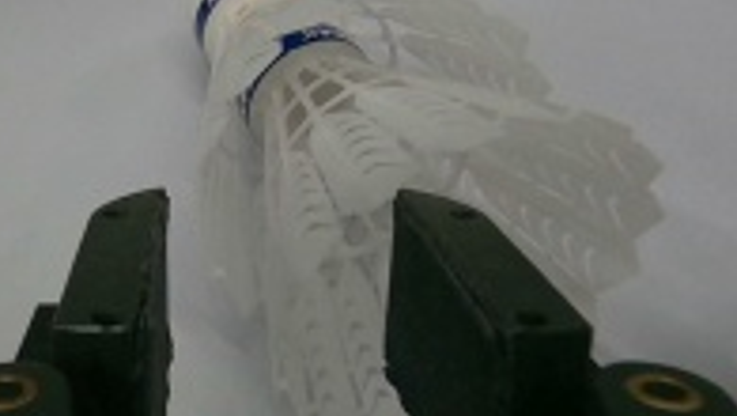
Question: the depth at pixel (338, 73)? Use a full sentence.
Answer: In this image, the depth of pixel (338, 73) is roughly 12.5cm.

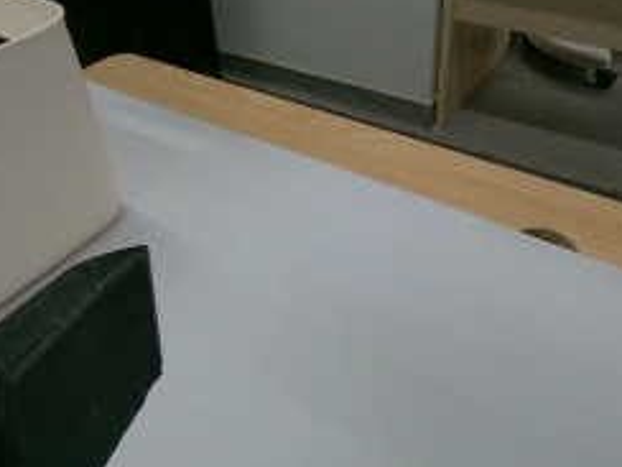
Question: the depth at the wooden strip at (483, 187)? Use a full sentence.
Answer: In this image, the depth of the wooden strip at (483, 187) is roughly 44.4cm.

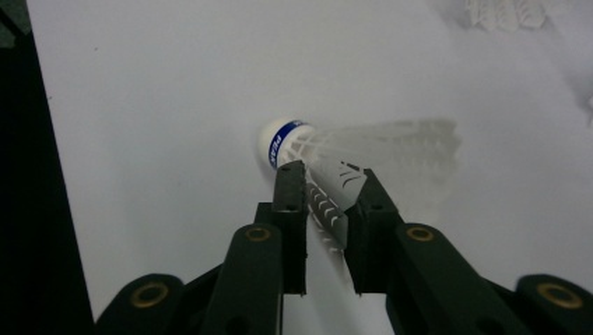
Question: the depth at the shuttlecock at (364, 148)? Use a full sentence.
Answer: In this image, the depth of the shuttlecock at (364, 148) is roughly 14.4cm.

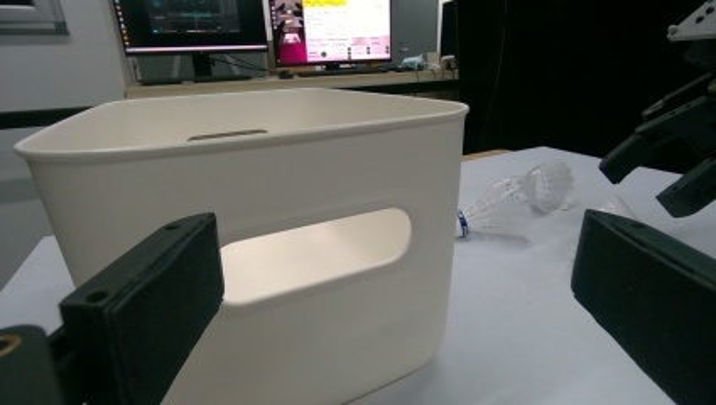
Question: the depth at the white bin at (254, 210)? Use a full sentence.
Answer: In this image, the depth of the white bin at (254, 210) is roughly 13.0cm.

